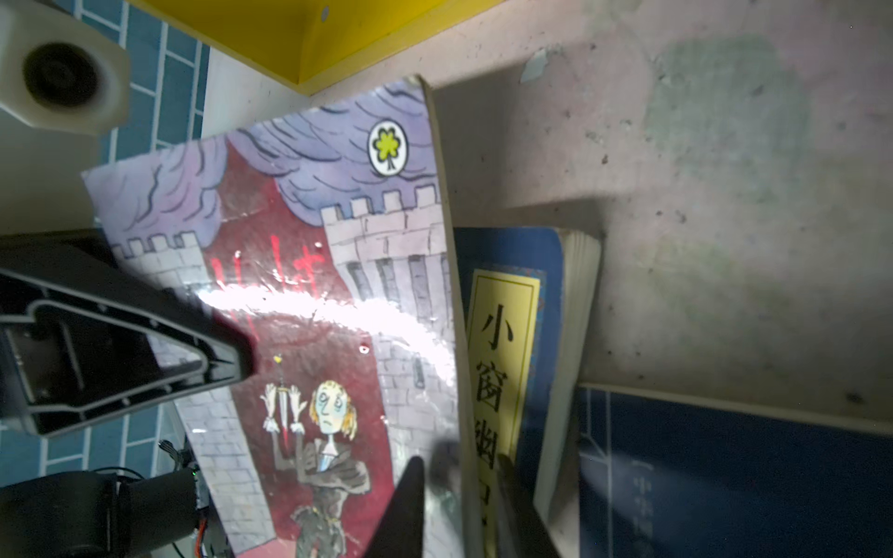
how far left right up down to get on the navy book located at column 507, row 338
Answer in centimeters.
right by 2 cm, up by 3 cm
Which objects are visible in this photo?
An illustrated book, two blue books, a yellow container and some black and white mechanical parts are visible.
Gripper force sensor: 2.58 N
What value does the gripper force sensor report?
The gripper force sensor reports 2.58 N.
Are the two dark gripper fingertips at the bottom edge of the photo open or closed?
Partly open
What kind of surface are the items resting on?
A worn, pale, stained tabletop
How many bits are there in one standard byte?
Eight bits
